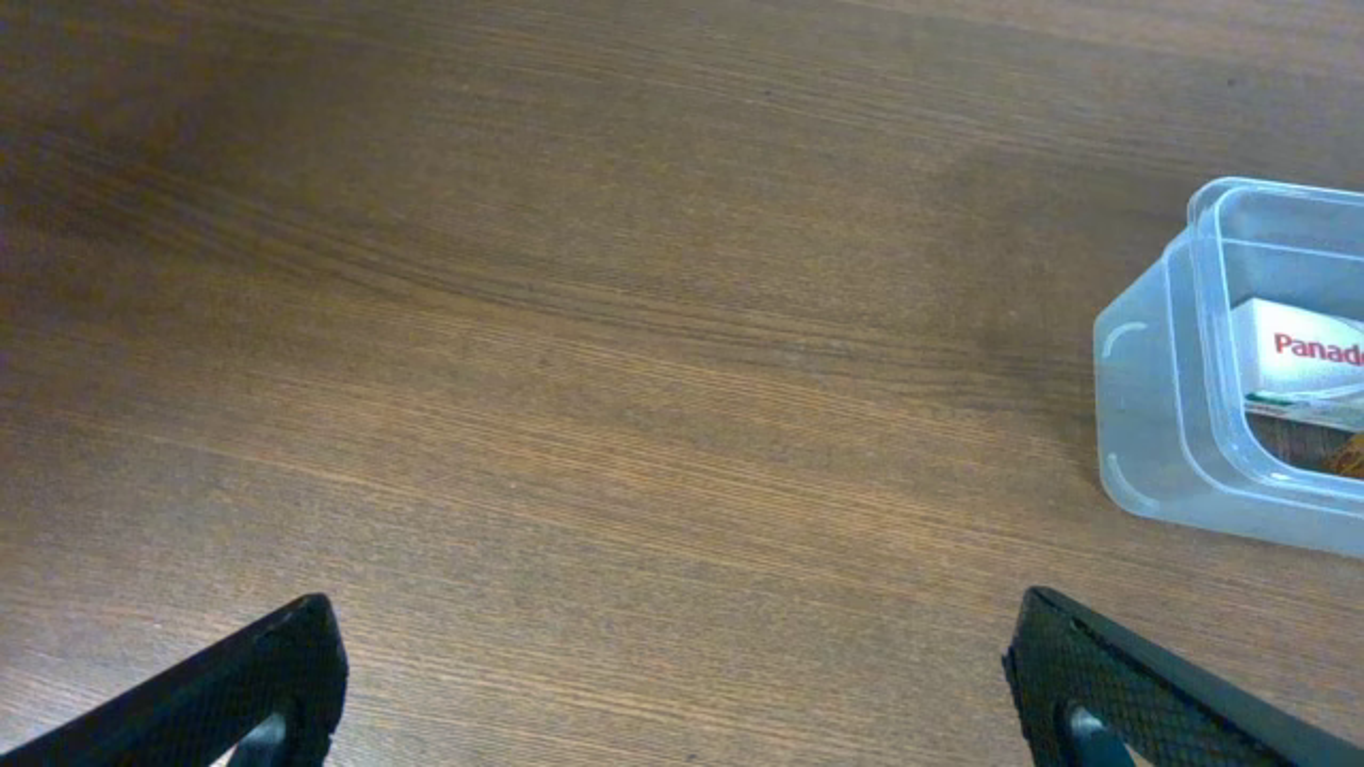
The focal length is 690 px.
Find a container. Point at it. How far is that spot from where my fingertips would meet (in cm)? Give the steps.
Where the fingertips would meet: at (677, 629), depth ≈ 9.5 cm
Container: at (1267, 246), depth ≈ 30.9 cm
Ahead = object depth − fingertip depth = 30.9 − 9.5 = 21.4 cm
Right of the fingertips ≈ 26.4 cm
Down from the fingertips ≈ -9.6 cm
Total distance = √(ahead² + right² + down²) = √(21.4² + 26.4² + (-9.6)²) = 35.3 cm
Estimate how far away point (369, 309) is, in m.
0.365
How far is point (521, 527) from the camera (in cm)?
32.4
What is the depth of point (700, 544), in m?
0.322
